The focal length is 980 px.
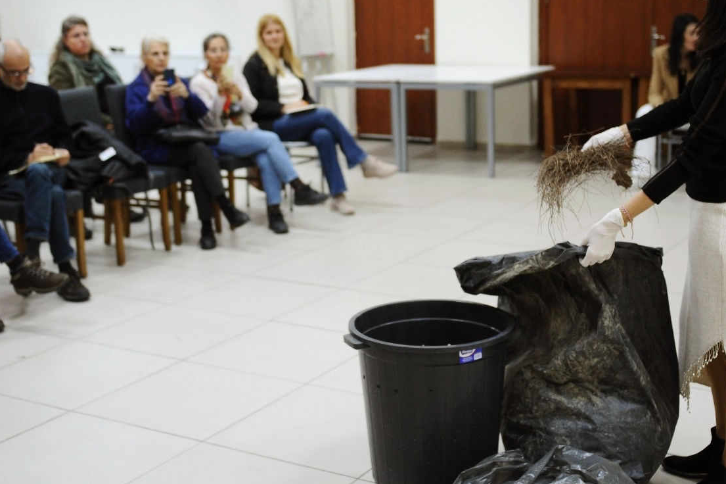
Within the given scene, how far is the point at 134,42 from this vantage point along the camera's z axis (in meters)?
9.51

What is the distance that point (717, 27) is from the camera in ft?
7.35

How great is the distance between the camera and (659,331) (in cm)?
254

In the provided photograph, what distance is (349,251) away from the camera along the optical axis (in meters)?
5.20

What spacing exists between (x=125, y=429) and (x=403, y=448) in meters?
1.09

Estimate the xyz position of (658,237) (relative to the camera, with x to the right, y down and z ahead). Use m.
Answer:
(1.57, -0.02, 5.18)

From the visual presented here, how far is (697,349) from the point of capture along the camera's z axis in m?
2.45

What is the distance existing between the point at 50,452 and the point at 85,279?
6.36ft

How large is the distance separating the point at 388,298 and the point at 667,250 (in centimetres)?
156

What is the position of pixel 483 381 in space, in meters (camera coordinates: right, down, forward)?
(0.30, 0.35, 2.46)

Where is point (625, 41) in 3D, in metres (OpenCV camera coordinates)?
(2.09, -1.60, 7.72)

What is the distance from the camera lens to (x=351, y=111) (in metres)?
8.92

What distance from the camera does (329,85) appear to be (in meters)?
7.64

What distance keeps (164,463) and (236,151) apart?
3.08 meters

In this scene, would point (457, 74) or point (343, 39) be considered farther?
point (343, 39)

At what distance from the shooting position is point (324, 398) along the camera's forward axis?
131 inches

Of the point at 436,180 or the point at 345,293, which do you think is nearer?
the point at 345,293

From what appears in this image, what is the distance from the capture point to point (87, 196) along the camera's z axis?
484 cm

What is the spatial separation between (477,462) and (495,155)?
5671mm

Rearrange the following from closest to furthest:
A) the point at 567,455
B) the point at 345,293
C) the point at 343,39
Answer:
the point at 567,455, the point at 345,293, the point at 343,39

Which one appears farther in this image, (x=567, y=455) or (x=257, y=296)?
(x=257, y=296)

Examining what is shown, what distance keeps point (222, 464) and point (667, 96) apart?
4.67 metres

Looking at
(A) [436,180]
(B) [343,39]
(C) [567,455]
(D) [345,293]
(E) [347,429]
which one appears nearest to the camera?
(C) [567,455]
